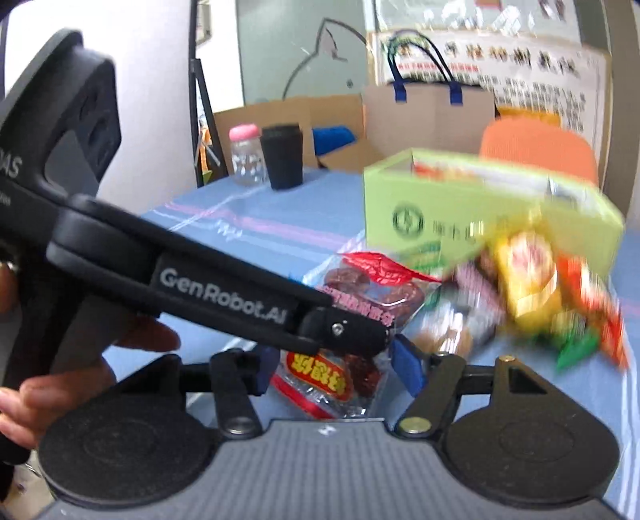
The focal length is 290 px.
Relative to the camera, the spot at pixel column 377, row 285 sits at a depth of 16.4 centimetres.
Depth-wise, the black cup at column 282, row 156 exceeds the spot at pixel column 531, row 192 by 19.8 centimetres.
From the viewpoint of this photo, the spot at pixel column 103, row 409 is 4.9 centimetres away.
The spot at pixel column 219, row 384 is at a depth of 7.4 centimetres.
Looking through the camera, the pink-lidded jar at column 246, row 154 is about 60.0 centimetres away.
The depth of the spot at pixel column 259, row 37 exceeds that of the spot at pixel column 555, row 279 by 109.5 centimetres.
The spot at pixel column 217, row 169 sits 83.7 centimetres from the camera.
